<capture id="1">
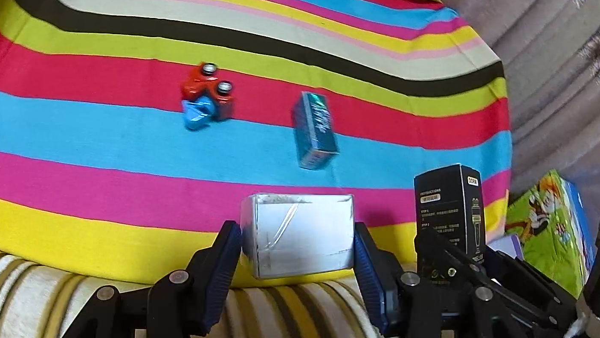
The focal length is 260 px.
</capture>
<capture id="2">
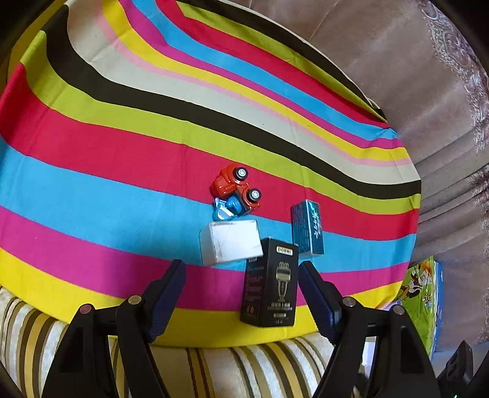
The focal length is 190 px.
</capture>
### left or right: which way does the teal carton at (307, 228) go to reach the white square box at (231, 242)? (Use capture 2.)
Left

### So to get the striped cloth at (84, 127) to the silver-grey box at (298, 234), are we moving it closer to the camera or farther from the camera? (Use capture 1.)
Closer

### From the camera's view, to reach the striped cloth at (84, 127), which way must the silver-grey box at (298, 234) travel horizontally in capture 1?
Left

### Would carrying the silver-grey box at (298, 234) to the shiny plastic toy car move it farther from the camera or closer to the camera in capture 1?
Farther

